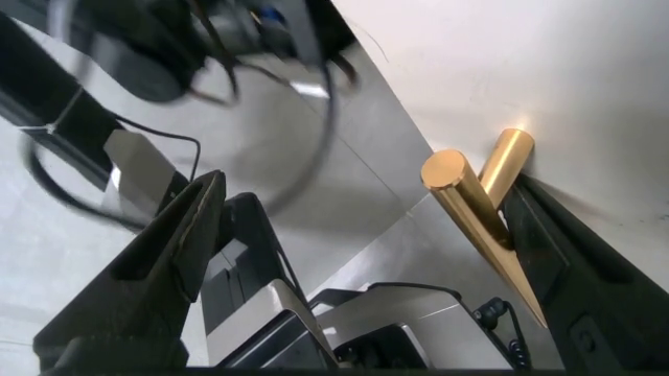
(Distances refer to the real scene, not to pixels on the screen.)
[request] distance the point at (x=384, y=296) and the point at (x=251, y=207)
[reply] Around 13.2 in, point to point.
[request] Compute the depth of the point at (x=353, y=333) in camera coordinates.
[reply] Roughly 27.0 in from the viewpoint.
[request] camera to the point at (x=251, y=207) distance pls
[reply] Looks like 26.0 in.
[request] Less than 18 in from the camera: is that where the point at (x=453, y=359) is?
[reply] No.
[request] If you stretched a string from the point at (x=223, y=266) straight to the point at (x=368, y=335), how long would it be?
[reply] Just about 12.3 in.
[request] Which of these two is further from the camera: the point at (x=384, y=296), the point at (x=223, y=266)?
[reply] The point at (x=384, y=296) lies farther out.
